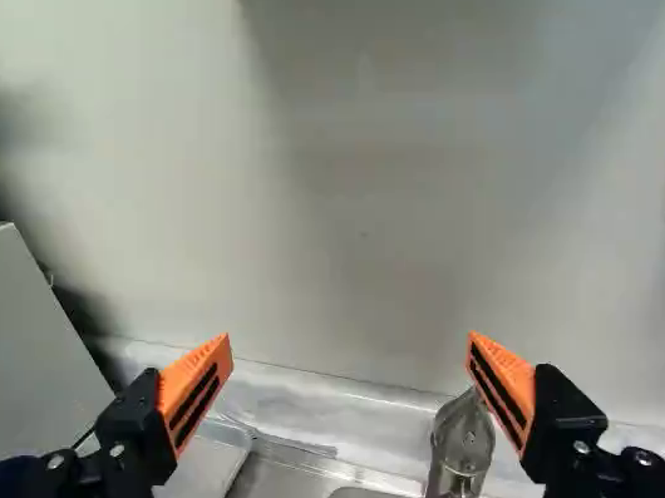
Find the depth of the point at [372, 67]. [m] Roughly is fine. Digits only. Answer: 0.24
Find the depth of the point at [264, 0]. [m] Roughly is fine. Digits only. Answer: 0.24
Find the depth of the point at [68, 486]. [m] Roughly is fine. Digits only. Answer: 0.09
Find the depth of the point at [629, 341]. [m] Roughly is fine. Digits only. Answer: 0.26
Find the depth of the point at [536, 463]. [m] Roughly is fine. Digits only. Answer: 0.10
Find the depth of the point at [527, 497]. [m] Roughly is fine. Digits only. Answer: 0.31
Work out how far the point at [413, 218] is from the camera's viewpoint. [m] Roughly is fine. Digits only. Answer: 0.27
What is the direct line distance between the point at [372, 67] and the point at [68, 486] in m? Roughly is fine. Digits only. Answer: 0.28
